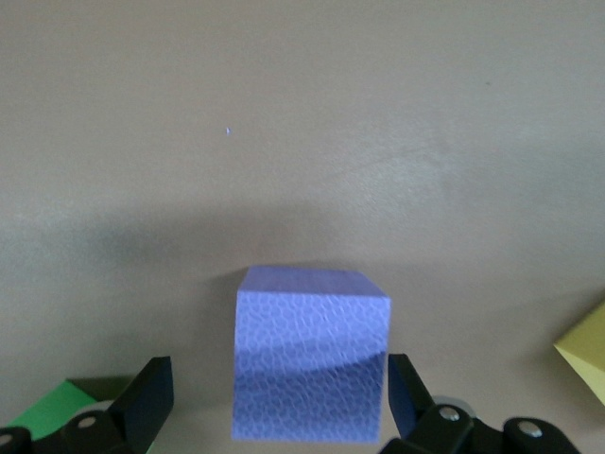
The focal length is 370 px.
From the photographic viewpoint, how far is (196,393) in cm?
20.1

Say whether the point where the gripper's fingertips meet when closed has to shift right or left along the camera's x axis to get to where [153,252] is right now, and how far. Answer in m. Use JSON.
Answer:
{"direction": "left", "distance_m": 0.070}

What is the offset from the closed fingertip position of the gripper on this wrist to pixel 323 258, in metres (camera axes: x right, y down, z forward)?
(0.021, -0.043, 0.037)

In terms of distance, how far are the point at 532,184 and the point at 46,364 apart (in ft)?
0.94

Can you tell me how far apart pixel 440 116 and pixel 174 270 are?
0.550 ft

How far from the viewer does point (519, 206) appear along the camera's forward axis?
205mm

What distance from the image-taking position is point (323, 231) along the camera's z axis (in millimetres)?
200

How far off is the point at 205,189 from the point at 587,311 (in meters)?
0.23

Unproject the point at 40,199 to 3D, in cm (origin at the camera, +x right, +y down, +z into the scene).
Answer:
(-14.0, -1.6, 19.1)

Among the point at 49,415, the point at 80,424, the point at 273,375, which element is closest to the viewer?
the point at 80,424

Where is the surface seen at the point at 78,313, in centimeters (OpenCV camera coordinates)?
(-12.2, 4.6, 19.5)

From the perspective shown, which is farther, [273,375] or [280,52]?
[280,52]

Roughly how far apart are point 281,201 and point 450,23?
13.5 centimetres

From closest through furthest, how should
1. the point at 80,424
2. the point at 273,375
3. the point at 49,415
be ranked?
the point at 80,424, the point at 273,375, the point at 49,415

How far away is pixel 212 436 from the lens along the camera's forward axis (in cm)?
20.3

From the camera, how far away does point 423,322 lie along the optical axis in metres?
0.21

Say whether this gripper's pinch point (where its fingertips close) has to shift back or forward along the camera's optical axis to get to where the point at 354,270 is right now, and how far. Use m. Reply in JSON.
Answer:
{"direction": "forward", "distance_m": 0.038}

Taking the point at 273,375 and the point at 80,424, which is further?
the point at 273,375

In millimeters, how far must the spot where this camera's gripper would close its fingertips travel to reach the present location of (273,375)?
21

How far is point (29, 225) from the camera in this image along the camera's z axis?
192 mm

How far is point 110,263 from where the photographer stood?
0.20 m

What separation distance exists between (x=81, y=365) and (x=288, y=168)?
6.10 inches

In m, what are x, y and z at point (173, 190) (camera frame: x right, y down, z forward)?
(-0.070, -0.020, 0.195)

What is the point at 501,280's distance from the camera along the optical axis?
207 millimetres

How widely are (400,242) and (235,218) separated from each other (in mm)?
91

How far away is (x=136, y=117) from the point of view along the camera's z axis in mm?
192

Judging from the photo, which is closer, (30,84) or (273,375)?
(273,375)
